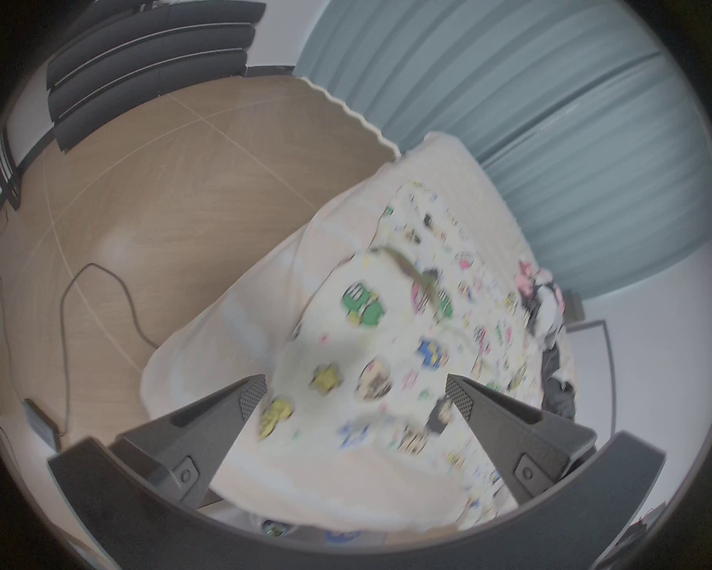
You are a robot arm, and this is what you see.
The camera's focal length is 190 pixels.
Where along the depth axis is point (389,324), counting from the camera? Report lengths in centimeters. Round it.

20 centimeters

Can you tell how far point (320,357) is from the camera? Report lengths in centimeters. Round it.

15 centimeters

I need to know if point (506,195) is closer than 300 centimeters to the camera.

yes

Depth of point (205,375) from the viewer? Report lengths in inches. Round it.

5 inches

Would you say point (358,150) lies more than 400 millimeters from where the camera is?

yes

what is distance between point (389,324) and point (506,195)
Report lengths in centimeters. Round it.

155 centimeters

